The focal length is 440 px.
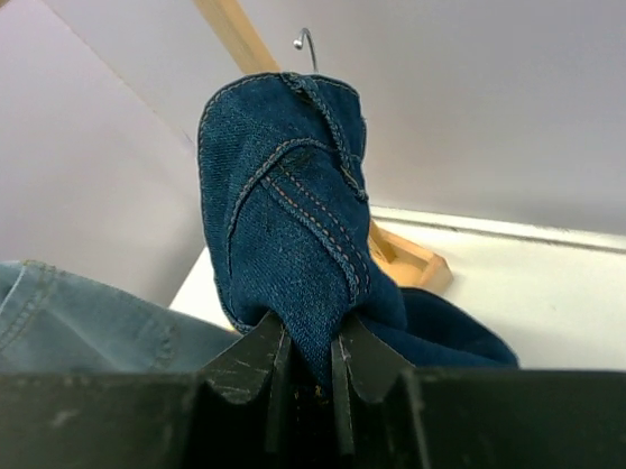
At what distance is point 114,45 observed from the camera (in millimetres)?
715

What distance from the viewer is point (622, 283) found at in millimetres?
524

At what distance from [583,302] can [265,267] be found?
0.537 metres

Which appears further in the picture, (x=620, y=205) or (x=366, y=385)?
(x=620, y=205)

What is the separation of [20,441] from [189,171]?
950 millimetres

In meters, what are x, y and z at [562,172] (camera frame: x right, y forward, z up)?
(0.295, 0.519, 0.074)

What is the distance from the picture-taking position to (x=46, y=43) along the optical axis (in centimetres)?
68.9

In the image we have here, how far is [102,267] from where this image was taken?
2.667ft

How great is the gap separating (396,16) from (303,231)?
402 mm

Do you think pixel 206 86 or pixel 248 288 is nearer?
pixel 248 288

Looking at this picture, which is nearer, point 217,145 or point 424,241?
point 217,145

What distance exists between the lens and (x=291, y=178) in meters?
0.133

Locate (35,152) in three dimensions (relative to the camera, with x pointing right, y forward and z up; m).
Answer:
(-0.442, 0.698, 0.131)

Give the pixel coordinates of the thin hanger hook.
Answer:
(313, 47)

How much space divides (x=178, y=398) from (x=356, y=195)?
0.111 metres

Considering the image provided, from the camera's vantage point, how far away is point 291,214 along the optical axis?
125 millimetres

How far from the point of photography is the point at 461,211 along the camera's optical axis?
2.214 feet

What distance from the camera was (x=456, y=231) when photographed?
669 mm
